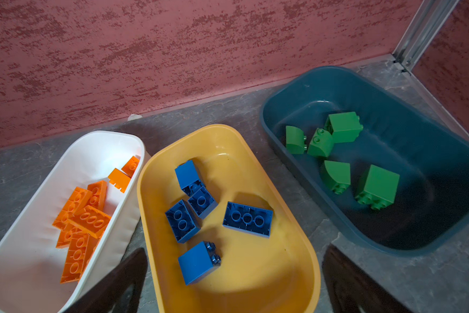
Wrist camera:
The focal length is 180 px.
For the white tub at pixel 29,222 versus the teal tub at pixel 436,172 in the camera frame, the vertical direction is down.
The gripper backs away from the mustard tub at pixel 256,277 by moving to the left.
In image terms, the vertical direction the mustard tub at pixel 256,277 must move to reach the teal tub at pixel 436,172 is up.
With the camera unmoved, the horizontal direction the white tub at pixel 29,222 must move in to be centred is right.
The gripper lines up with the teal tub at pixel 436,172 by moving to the right.
